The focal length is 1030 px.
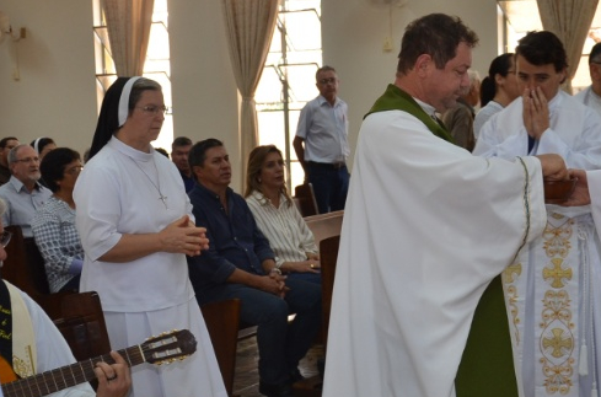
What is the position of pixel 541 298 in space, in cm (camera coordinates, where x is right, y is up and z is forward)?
(106, -44, 445)

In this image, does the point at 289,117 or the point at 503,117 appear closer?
the point at 503,117

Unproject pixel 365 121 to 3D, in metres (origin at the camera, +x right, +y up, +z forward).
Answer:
(0.22, 0.26, 3.47)

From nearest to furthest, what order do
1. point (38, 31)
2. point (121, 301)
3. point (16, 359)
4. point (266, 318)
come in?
point (16, 359) < point (121, 301) < point (266, 318) < point (38, 31)

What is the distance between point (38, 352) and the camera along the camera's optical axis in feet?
10.5

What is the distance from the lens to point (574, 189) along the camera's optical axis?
373 centimetres

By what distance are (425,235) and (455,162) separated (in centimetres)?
25

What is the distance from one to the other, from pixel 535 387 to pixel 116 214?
1.94 meters

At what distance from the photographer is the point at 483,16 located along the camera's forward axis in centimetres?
1108

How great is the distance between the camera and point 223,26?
12.9 meters

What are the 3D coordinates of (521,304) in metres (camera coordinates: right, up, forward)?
(0.98, -0.47, 4.48)

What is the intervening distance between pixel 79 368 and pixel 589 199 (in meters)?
1.91

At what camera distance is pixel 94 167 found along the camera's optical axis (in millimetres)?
4186

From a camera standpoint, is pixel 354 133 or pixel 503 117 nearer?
pixel 503 117

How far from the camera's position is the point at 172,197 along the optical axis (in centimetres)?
443

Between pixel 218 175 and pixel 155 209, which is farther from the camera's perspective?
pixel 218 175

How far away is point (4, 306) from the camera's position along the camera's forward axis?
10.2 ft

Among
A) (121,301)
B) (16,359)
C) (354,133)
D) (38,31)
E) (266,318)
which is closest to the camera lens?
(16,359)

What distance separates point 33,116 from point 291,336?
9091 mm

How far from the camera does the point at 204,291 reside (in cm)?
621

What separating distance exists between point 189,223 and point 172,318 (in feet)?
1.35

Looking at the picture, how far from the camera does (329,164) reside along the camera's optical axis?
35.6 feet

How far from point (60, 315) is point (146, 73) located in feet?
32.1
